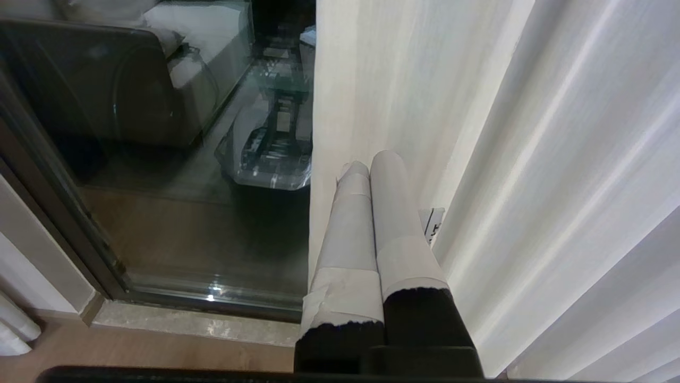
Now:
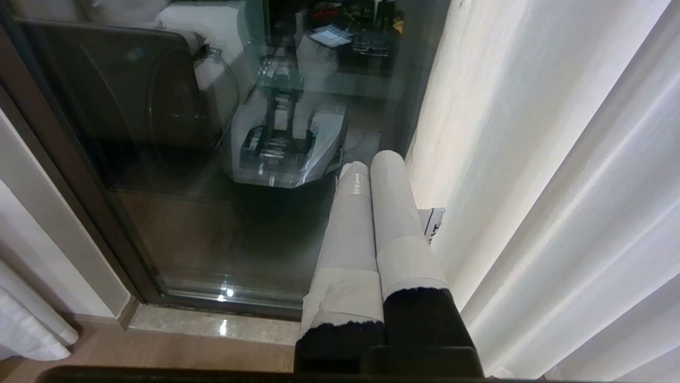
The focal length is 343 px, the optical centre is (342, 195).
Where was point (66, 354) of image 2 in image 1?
[26, 349]
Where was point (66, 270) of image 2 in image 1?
[22, 265]
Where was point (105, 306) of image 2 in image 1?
[67, 302]
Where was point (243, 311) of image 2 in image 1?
[209, 309]
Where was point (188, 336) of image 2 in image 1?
[151, 334]
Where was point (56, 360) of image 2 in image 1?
[16, 356]
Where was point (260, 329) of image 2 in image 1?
[223, 328]
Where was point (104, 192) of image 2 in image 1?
[56, 187]
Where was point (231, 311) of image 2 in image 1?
[198, 308]
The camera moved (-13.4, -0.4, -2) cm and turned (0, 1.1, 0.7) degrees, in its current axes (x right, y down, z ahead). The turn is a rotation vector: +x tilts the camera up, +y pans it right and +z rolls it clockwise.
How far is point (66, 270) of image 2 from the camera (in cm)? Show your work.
In image 1: (22, 265)
Lens distortion: small
Without the rotation = (22, 265) rotated by (0, -1.1, -0.7) degrees = (10, 270)
Shift in x = 10 - 66 = -56 px
Pixels from centre = 10 - 342 = -332 px
Depth = (focal length × move right - pixels from centre × move ahead) / shift = (343 × (-13.4) - (-332) × (-2)) / (-56) = (-4596.2 - 664) / (-56) = -5260.2 / (-56) = 93.9 cm
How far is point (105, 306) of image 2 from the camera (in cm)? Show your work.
In image 1: (67, 302)
Lens distortion: small
Without the rotation = (67, 302) rotated by (0, -1.1, -0.7) degrees = (57, 307)
Shift in x = 57 - 105 = -48 px
Pixels from centre = 57 - 342 = -285 px
Depth = (focal length × move right - pixels from centre × move ahead) / shift = (343 × (-13.4) - (-285) × (-2)) / (-48) = (-4596.2 - 570) / (-48) = -5166.2 / (-48) = 107.6 cm
